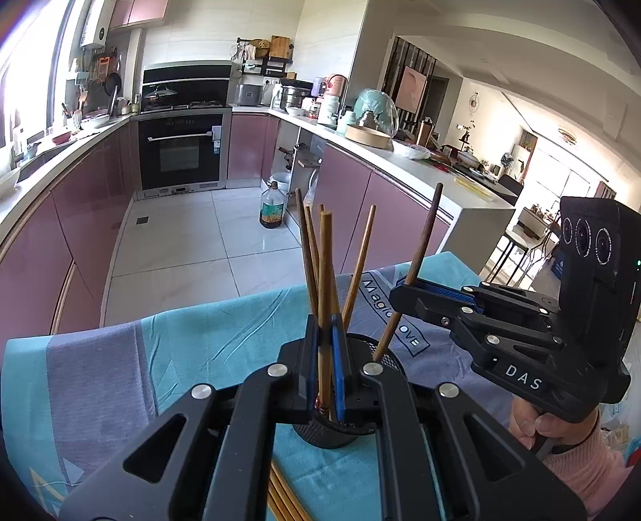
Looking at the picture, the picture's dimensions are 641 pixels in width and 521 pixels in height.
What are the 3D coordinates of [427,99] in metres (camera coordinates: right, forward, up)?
(1.686, 3.125, 2.586)

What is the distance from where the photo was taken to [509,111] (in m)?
3.627

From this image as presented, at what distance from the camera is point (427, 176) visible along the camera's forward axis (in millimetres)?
806

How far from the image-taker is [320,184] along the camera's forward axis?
133.1 cm

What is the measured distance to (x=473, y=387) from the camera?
0.881 feet

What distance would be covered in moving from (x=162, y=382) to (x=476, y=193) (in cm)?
109.5

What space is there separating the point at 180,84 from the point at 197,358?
96.46 inches

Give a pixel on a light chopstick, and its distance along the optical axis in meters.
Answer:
(325, 280), 0.114 meters

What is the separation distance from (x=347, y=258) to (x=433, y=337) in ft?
2.906

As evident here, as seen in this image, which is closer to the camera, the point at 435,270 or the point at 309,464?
the point at 309,464

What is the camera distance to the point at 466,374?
0.942 ft

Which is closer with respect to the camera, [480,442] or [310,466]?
[480,442]

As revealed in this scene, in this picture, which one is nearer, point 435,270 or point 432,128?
point 435,270

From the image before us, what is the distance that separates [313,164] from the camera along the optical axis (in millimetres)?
1540

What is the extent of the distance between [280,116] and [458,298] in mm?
1874

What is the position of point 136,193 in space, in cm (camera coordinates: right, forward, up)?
(-166.7, 167.3, 58.6)

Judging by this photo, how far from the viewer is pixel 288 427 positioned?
209 mm

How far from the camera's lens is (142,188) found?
1695 mm

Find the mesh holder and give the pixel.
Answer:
[337,431]
